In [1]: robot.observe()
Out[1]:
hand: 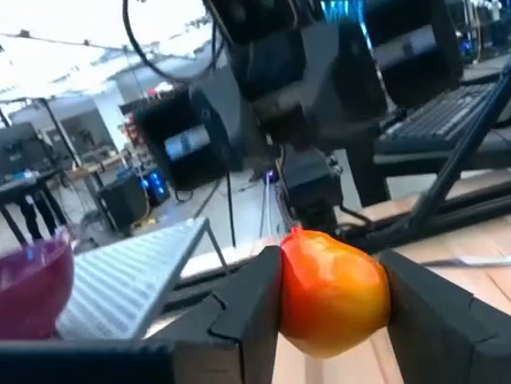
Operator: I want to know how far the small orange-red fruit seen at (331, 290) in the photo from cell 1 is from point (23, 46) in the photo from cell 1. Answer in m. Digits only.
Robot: 5.40
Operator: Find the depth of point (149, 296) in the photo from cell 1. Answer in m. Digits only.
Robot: 0.36
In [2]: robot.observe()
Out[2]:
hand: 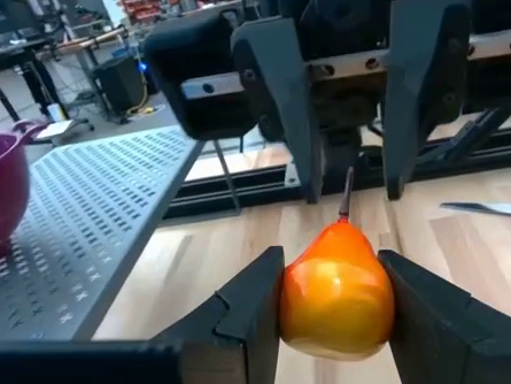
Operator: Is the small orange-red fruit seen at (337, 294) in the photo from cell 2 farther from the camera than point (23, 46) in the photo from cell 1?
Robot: No.
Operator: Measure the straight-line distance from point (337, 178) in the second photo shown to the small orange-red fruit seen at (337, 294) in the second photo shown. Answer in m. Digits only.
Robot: 0.42
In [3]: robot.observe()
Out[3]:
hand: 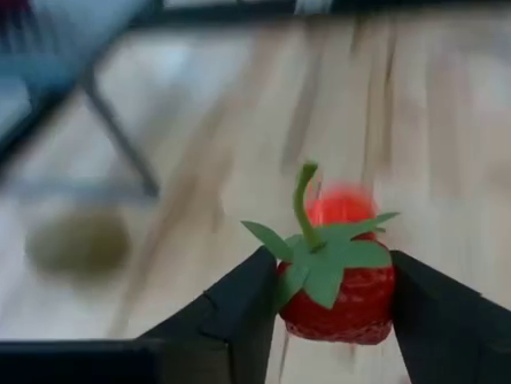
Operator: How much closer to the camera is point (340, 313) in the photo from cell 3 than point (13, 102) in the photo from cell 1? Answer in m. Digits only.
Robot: 4.57
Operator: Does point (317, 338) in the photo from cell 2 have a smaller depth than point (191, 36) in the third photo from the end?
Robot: Yes.
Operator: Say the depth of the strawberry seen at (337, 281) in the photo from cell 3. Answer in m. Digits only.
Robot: 0.08
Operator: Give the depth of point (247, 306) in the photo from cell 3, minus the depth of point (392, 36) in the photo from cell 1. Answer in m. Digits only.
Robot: -0.12
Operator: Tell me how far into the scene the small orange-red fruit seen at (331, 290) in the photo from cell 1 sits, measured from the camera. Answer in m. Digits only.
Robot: 0.09
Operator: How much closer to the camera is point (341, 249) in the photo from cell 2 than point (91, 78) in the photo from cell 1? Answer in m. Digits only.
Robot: 4.64
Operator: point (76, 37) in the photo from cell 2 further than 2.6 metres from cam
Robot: Yes.
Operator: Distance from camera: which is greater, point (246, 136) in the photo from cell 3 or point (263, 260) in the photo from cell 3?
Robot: point (246, 136) in the photo from cell 3
